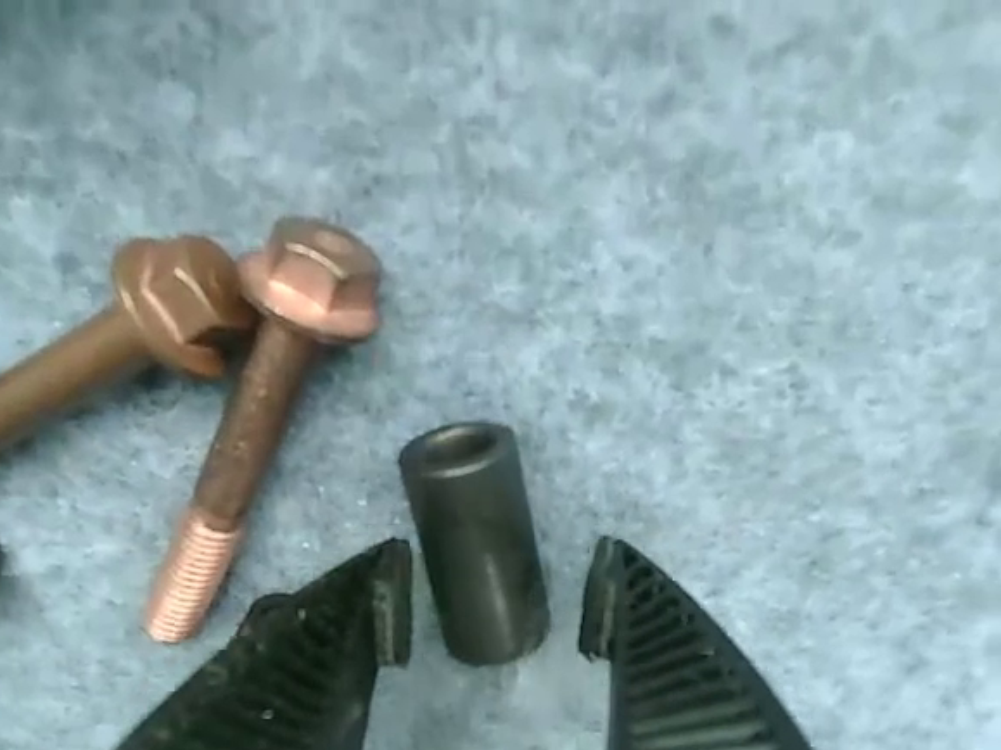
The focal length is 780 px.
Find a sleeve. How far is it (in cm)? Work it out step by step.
Pixel: (472, 541)
Edges: (451, 424), (501, 662)
Size in pixels = √((501 − 451)² + (662 − 424)²) = 243 px
Actual size ≈ 3.6 cm
Distance = focal length × actual size / size in pixels = 780 × 3.6 / 243 = 11.6 cm
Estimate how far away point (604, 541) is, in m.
0.123
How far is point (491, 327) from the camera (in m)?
0.114
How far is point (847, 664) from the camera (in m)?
0.138
